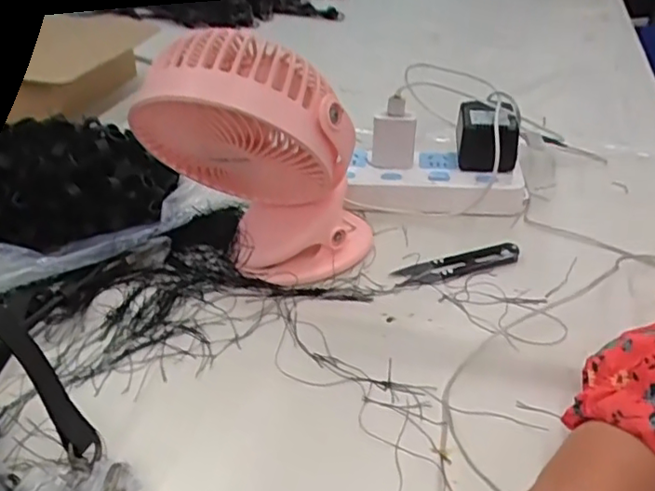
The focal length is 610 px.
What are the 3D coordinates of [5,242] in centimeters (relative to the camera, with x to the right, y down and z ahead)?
(-24.0, -0.2, 45.3)

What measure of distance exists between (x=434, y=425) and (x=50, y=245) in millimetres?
325

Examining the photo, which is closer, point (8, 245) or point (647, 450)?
point (647, 450)

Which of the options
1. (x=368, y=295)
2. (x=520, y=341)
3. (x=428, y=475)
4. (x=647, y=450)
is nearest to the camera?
(x=647, y=450)

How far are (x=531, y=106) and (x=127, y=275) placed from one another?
585 millimetres

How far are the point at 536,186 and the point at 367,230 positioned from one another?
0.174 metres

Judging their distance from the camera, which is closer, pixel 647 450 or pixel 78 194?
pixel 647 450

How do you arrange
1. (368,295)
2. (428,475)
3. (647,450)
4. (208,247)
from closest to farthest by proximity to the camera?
(647,450)
(428,475)
(368,295)
(208,247)

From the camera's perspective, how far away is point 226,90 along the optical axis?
13.44 inches

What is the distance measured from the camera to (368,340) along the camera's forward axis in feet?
1.324

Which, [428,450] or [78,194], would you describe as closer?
[428,450]

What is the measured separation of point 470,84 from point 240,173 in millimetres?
235

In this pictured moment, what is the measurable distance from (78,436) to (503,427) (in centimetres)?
24.2

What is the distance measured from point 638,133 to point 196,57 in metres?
0.782

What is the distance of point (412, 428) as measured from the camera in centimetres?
35.9

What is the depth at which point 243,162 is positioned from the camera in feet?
1.318

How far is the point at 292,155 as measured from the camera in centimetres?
37.6

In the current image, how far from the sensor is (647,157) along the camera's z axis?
0.575m

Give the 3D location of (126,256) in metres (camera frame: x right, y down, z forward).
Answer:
(-0.151, 0.008, 0.458)

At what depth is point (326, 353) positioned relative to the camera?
39.9 cm

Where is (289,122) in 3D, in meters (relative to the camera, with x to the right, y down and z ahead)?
(-0.022, -0.071, 0.351)

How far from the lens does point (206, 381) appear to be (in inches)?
15.41

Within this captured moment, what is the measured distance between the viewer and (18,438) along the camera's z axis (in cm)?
36.1
